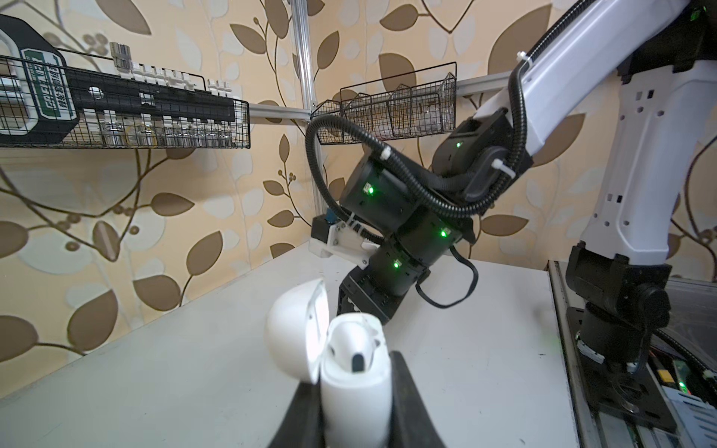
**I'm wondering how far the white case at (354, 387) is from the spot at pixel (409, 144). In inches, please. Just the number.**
29.1

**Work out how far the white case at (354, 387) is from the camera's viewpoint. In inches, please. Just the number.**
2.6

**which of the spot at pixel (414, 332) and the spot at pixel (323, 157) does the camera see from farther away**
spot at pixel (323, 157)

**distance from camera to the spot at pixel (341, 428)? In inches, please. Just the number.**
2.7

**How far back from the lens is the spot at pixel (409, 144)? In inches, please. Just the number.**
29.2

